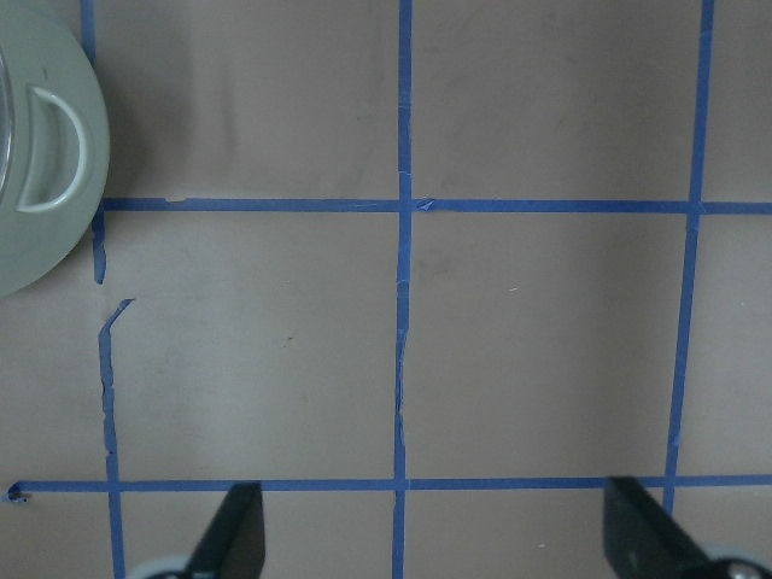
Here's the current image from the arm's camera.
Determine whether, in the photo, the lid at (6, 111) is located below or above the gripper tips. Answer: above
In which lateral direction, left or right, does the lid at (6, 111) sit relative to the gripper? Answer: left
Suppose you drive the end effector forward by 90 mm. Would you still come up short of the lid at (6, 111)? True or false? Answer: true
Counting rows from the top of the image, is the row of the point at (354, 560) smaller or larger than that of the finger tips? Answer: larger
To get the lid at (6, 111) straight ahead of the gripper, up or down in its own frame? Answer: up
